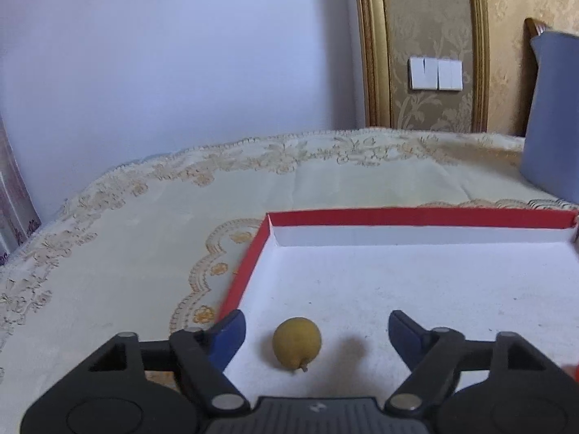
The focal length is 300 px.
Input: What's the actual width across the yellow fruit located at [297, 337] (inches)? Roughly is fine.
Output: 1 inch
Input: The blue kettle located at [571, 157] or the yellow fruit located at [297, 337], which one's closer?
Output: The yellow fruit
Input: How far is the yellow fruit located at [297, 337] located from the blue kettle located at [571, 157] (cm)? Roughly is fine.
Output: 39 centimeters
